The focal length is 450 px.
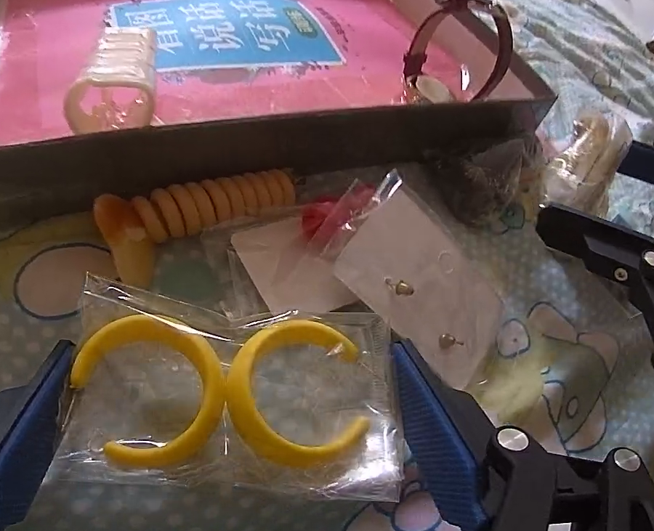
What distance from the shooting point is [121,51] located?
0.443 ft

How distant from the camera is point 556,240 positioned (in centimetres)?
15.3

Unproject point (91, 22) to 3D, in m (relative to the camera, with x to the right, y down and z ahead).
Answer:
(-0.125, -0.137, 0.197)

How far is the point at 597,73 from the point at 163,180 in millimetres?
466

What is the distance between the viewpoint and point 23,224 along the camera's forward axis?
12.5cm

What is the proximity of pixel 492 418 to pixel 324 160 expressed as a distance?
4.47 inches

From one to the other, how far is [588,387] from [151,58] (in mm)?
211

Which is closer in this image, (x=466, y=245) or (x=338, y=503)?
(x=338, y=503)

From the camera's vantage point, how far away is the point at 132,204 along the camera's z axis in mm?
133

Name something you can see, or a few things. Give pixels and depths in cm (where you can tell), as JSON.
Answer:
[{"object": "cardboard tray", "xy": [232, 149], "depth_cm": 14.2}, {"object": "pink book cover", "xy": [218, 47], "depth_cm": 20.6}, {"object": "dark-strapped watch", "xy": [458, 54], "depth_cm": 27.5}, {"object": "cream ridged bracelet", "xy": [112, 87]}]

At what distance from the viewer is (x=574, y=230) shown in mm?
146

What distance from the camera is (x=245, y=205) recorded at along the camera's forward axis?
151 mm

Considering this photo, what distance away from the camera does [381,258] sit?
139 mm

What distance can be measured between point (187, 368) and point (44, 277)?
57mm

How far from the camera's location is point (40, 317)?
11.2 cm

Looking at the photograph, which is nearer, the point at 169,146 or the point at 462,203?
the point at 169,146

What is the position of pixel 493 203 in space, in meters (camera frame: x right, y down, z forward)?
(0.077, -0.027, 0.193)

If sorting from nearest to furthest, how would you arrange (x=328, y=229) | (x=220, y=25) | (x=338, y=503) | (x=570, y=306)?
(x=338, y=503) < (x=328, y=229) < (x=570, y=306) < (x=220, y=25)
